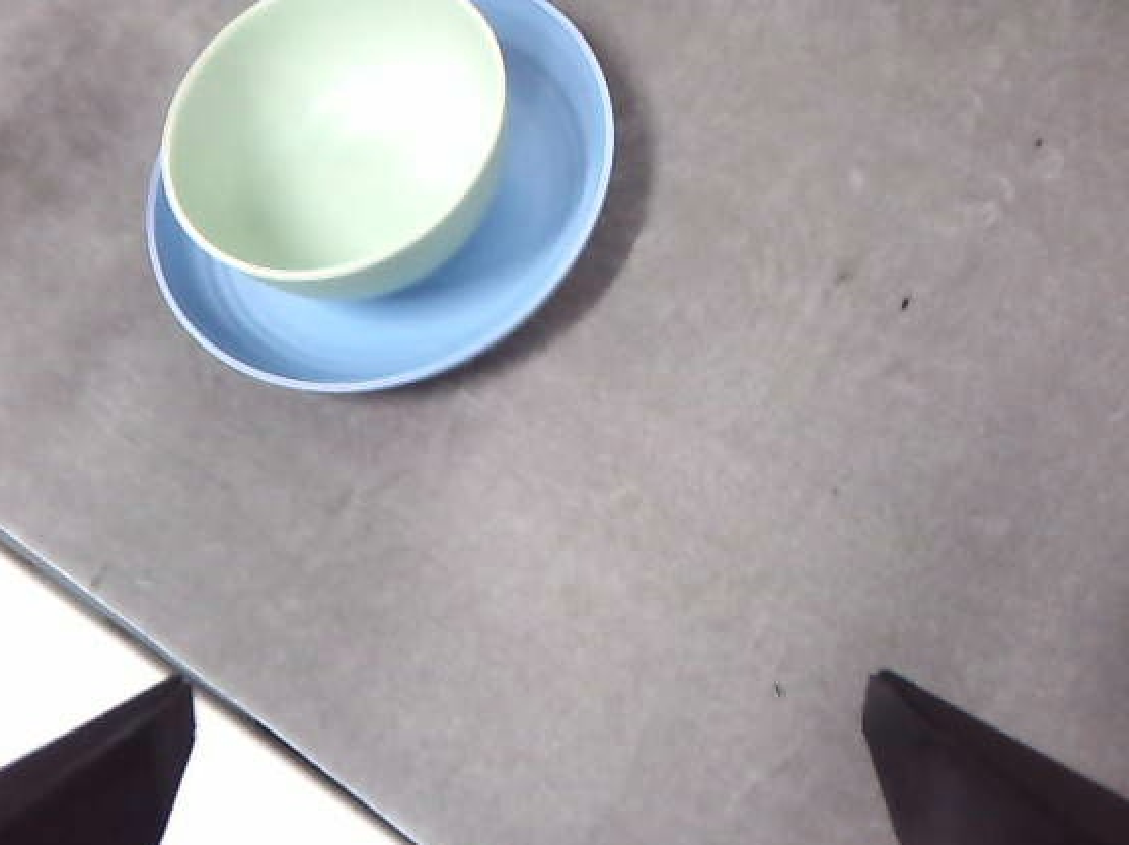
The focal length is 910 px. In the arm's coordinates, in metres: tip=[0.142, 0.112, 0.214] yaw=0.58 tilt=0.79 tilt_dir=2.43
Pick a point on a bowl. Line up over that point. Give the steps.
Bowl: pixel (333, 140)
Going straight down, the gripper lands at: (682, 790)
Gap right in the picture ≈ -0.134 m
Gap up in the picture ≈ 0.268 m
Picture right, in the arm's axes = (cos(yaw), sin(yaw)) = (cos(0.58), sin(0.58)) = (0.836, 0.548)
Picture up, in the arm's axes = (-sin(yaw), cos(yaw)) = (-0.548, 0.836)
Move = gap right × picture right + gap up × picture up = -0.134 × (0.836, 0.548) + 0.268 × (-0.548, 0.836) = (-0.259, 0.151) m
New position = tip + move = (0.142, 0.112) + (-0.259, 0.151) = (-0.117, 0.263) m
Distance to move = √((-0.259)² + 0.151²) = 0.300 m
Lined up to begin with (within 0.02 m)? 0.300 ≥ 0.02, so no
